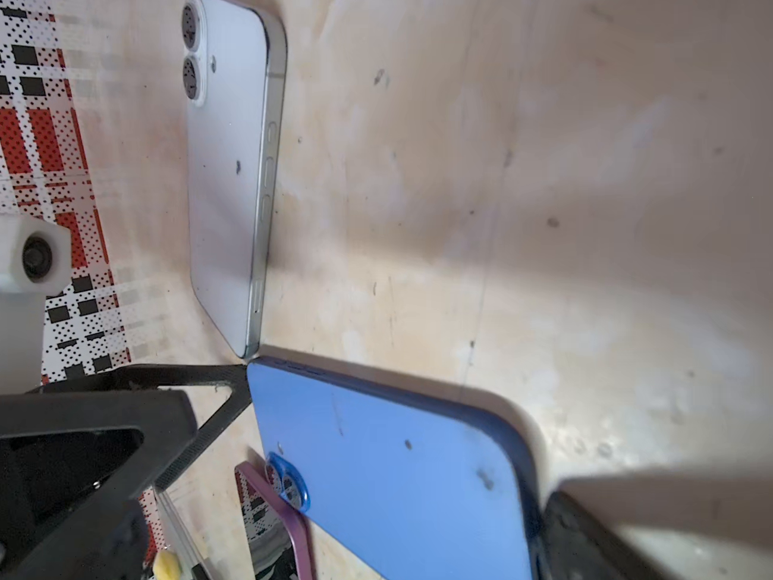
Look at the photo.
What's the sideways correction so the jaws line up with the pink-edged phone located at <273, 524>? 3.3 cm left
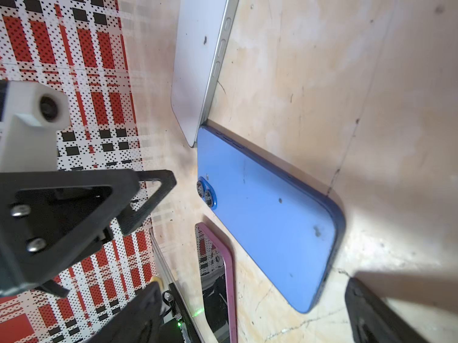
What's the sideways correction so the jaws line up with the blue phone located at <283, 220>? 1.9 cm right
